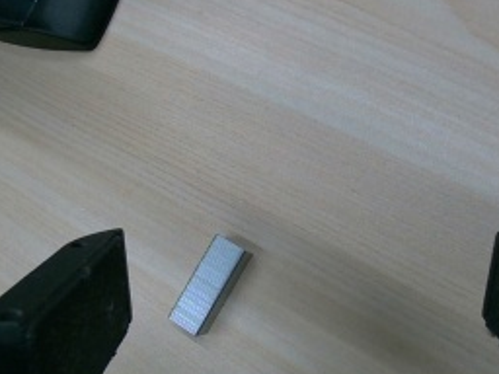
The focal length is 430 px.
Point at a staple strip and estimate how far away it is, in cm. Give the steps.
Location: (211, 283)
Endpoints: (183, 330), (233, 244)
Apparent span = sqrt((233 - 183)^2 + (330 - 244)^2) = 99 px
Physical span ≈ 3.4 cm
Depth = focal length * physical span / apparent span = 430 * 3.4 / 99 = 14.8 cm
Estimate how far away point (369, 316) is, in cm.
14.2
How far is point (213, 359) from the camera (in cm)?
15.1
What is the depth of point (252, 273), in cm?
15.3
